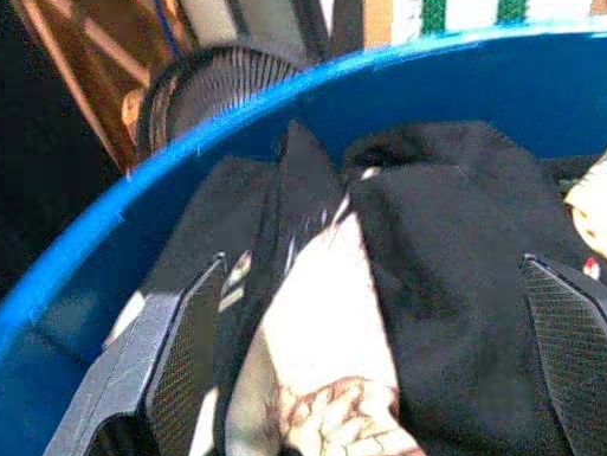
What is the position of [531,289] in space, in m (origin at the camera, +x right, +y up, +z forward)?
(0.055, -0.015, 0.113)

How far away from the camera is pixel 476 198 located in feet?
0.492

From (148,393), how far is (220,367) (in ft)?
0.155

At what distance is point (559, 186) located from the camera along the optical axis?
0.600 ft

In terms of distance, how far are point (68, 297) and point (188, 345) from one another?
0.086 metres

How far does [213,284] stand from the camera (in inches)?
4.43

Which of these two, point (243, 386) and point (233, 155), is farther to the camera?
point (233, 155)

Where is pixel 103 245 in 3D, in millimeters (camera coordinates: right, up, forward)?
(-69, -6, 169)

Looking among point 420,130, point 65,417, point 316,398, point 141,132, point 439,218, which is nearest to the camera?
point 65,417

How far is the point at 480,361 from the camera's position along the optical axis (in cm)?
10.6

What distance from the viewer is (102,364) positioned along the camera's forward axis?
7.8 centimetres

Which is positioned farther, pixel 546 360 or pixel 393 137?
pixel 393 137

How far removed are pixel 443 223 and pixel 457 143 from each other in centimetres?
6.1

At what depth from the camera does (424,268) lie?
12.8 centimetres

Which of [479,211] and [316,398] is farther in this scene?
[479,211]

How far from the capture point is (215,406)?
0.375 feet

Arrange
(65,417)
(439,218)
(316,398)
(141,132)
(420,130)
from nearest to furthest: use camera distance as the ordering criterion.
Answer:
(65,417)
(316,398)
(439,218)
(420,130)
(141,132)

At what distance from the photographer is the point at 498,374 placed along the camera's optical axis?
105mm

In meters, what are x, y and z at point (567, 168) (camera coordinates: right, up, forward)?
(0.107, 0.024, 0.187)

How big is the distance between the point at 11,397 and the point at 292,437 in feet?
0.281

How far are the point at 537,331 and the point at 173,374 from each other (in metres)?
0.079

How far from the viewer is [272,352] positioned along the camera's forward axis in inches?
4.41

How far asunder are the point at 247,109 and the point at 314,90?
3.0 cm
